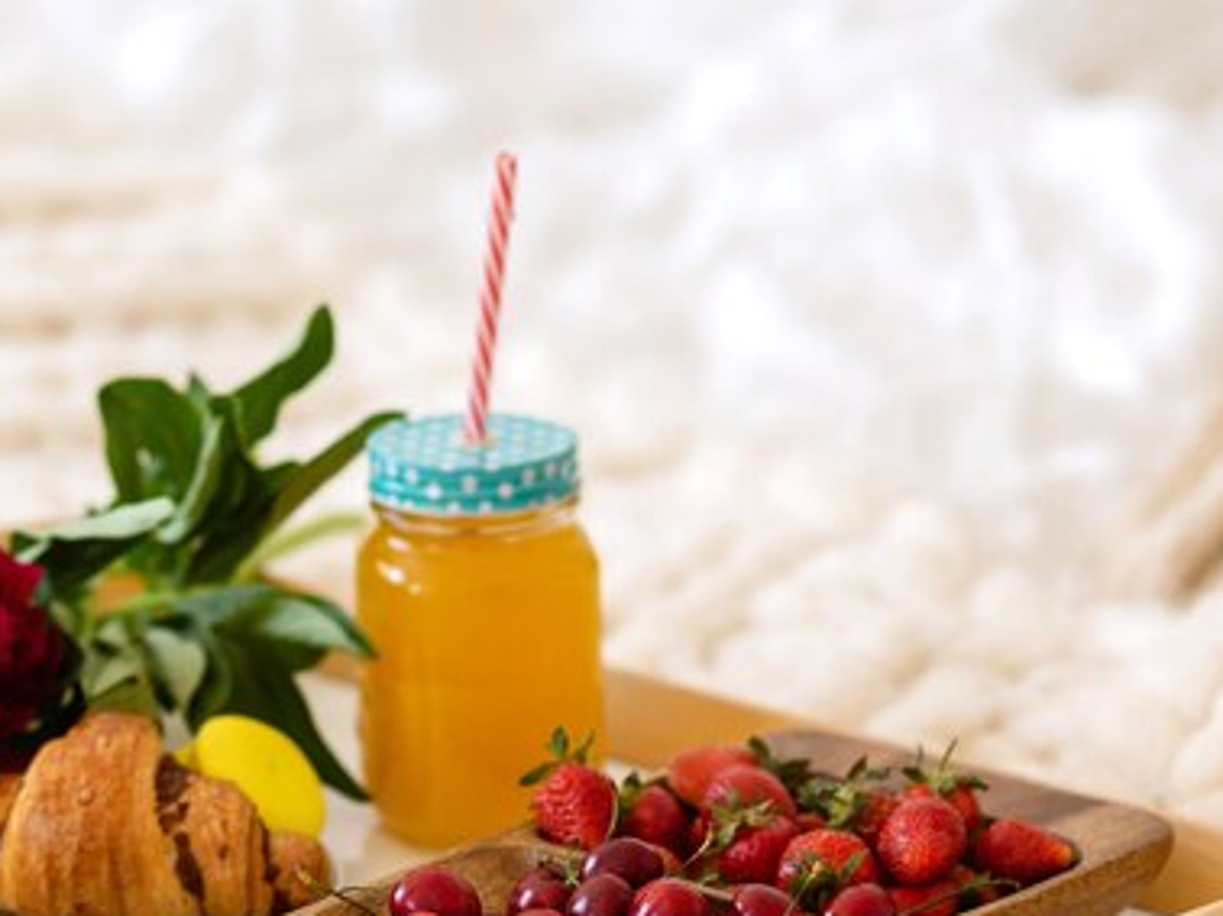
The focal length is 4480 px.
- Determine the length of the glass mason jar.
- 0.14 metres, roughly.
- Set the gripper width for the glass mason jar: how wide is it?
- It measures about 0.08 metres.
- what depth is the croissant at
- I'd say 1.35 metres.
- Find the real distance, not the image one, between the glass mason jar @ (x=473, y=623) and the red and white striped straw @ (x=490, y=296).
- approx 0.10 metres
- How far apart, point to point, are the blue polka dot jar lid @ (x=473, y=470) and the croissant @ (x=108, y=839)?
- Around 0.17 metres, point to point.
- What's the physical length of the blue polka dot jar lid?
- close to 0.07 metres
